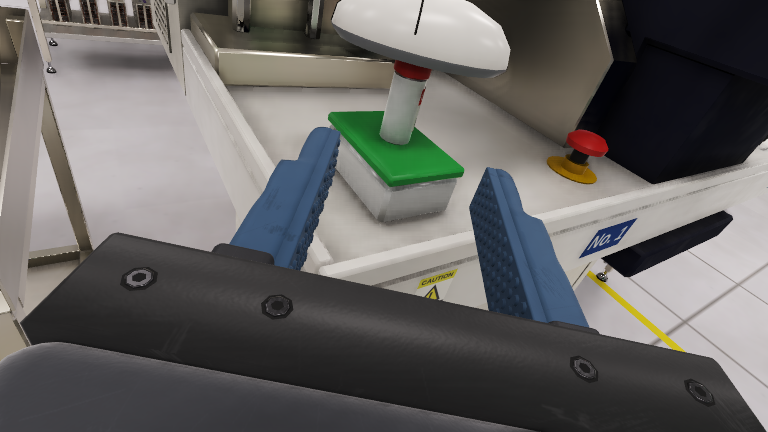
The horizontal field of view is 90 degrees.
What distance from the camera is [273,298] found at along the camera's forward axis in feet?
0.198

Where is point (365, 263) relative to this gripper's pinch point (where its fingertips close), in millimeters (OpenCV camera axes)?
(-19, 42, 47)

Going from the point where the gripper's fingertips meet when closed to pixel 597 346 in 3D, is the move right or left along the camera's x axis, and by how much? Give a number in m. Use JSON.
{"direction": "right", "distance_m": 0.028}

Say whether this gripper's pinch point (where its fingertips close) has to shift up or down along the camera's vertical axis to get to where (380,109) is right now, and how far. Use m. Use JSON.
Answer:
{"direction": "up", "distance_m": 0.096}

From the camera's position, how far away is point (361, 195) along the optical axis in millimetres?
266

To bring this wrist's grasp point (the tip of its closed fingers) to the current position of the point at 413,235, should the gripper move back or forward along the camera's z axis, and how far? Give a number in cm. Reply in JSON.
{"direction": "forward", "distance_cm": 10.2}

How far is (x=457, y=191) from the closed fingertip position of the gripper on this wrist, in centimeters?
16.8

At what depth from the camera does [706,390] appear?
0.065 meters

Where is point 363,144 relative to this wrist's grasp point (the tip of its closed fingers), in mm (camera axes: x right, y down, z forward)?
(-23, -30, 105)

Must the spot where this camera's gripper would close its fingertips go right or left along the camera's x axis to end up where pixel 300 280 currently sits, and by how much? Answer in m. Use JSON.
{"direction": "left", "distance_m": 0.023}

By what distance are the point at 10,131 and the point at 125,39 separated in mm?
2122

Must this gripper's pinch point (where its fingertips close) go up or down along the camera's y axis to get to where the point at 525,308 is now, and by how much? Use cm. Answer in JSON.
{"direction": "down", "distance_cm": 4.0}

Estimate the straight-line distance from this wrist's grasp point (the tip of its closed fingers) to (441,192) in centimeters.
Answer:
11.8

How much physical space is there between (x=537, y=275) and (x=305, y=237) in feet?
0.200

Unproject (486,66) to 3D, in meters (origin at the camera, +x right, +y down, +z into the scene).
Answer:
(0.059, -0.086, 0.224)

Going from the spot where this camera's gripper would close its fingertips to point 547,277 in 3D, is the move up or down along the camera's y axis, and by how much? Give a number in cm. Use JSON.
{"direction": "down", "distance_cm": 3.3}

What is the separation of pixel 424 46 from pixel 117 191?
1.555 meters

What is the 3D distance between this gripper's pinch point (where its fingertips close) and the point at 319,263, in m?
0.071

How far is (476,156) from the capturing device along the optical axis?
1.228 feet

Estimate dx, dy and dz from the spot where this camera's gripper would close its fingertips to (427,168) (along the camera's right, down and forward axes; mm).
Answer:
(19, -13, 98)
